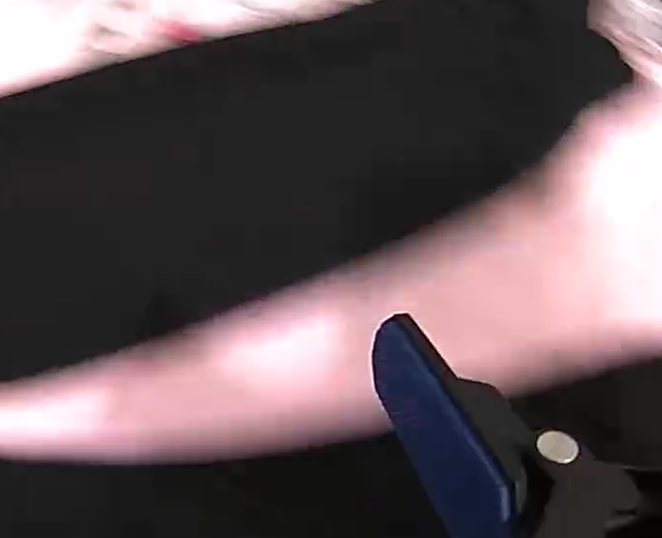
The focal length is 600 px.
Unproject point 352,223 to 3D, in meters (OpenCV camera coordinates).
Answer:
(0.008, -0.017, 0.235)

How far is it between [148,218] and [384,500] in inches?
5.61

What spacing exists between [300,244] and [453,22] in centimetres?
13.9

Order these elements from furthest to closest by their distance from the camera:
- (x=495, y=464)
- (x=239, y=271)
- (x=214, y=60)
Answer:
(x=214, y=60), (x=239, y=271), (x=495, y=464)

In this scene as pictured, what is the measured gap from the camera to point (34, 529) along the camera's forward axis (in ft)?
0.594

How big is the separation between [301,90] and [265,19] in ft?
0.177

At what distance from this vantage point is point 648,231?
0.224m

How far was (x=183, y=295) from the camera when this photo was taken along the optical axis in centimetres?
22.3

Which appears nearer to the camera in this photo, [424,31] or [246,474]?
[246,474]

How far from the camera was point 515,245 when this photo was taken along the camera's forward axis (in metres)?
0.226

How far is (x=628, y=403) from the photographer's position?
0.630ft

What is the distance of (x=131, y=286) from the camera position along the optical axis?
225mm

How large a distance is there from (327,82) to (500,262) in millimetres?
113

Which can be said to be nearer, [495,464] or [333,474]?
[495,464]

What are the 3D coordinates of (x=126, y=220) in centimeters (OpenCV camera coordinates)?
(-8.3, -1.9, 23.4)

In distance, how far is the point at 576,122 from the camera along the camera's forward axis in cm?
24.9

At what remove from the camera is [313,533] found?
184 mm

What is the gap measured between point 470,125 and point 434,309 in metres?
0.085

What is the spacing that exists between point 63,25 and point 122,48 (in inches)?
1.75

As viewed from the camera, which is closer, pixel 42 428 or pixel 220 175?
pixel 42 428

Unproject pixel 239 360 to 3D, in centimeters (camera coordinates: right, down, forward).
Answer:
(-3.2, 3.3, 21.3)

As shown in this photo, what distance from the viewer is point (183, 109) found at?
0.260m

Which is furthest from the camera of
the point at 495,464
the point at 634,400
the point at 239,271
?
the point at 239,271
